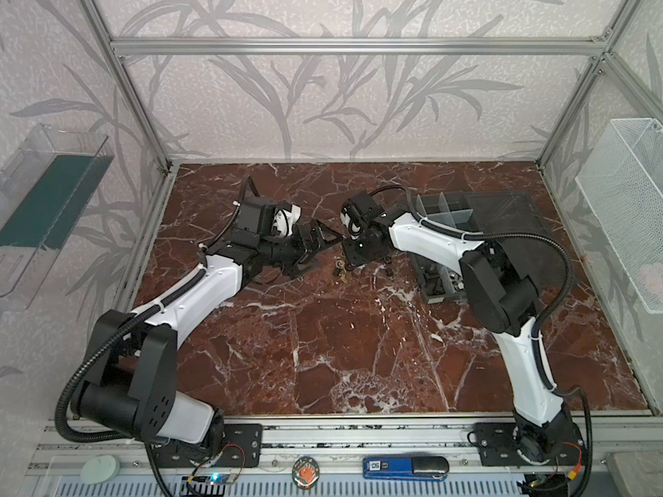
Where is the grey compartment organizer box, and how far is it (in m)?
(449, 209), 1.055 m
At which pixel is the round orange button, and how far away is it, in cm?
(305, 470), 71.9 cm
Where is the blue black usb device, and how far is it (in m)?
(416, 467), 0.688 m
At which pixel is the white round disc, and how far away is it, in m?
(103, 469), 0.712 m
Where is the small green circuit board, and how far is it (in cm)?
(211, 478), 72.0 cm
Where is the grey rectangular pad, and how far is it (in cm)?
(662, 472), 69.8 cm
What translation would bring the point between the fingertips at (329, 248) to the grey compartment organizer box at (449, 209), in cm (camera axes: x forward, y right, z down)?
20.3, 31.5, -7.8
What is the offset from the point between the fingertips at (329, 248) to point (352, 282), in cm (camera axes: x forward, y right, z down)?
13.3, 5.5, 10.0
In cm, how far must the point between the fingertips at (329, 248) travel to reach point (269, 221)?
18.2
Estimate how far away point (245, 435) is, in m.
0.756
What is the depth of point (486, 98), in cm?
112.0
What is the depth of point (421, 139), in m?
1.237
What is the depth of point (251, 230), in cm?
69.2
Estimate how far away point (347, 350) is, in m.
0.874
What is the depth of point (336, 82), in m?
1.075
